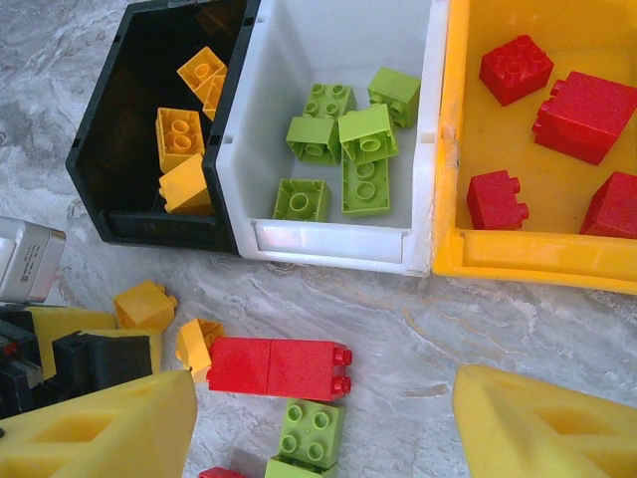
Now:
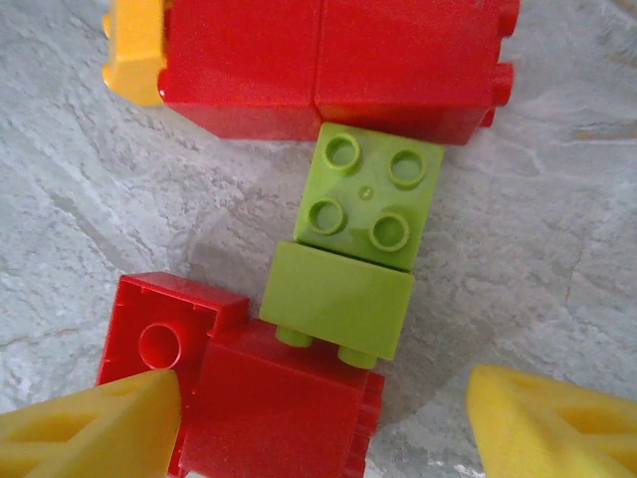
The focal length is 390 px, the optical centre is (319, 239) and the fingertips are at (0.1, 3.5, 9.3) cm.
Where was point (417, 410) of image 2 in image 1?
out of view
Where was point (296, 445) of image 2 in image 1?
out of view
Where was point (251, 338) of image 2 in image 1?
out of view
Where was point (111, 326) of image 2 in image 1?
out of view
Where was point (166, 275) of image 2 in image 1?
[219, 468]
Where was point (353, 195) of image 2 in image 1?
[302, 431]
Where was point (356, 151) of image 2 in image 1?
[300, 413]
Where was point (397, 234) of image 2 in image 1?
[318, 452]
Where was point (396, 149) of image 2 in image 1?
[317, 412]
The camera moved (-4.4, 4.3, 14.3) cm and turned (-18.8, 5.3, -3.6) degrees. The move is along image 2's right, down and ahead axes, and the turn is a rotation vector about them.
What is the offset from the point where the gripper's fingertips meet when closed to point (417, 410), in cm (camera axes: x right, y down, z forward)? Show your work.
Same point in image 1: out of view, so can't triangulate
Estimated depth ≈ 11.2 cm
Right of the camera = (x − centre x) × depth / focal length = (417 − 319) × 11.2 / 390 = 2.8 cm
Down from the camera = (y − centre y) × depth / focal length = (410 − 239) × 11.2 / 390 = 4.9 cm
From the fingertips = (right, down, depth) − fingertips = (2.8, 4.9, 11.2) − (0.1, 3.5, 9.3) = (2.7, 1.4, 1.9) cm
Is that point where the fingertips would close? no
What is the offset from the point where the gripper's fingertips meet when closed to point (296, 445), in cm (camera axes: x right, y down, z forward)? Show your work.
Same point in image 1: out of view, so can't triangulate
Estimated depth ≈ 8.8 cm
Right of the camera = (x − centre x) × depth / focal length = (296 − 319) × 8.8 / 390 = -0.5 cm
Down from the camera = (y − centre y) × depth / focal length = (445 − 239) × 8.8 / 390 = 4.6 cm
From the fingertips = (right, down, depth) − fingertips = (-0.5, 4.6, 8.8) − (0.1, 3.5, 9.3) = (-0.6, 1.1, -0.5) cm
Is that point where the fingertips would close? yes
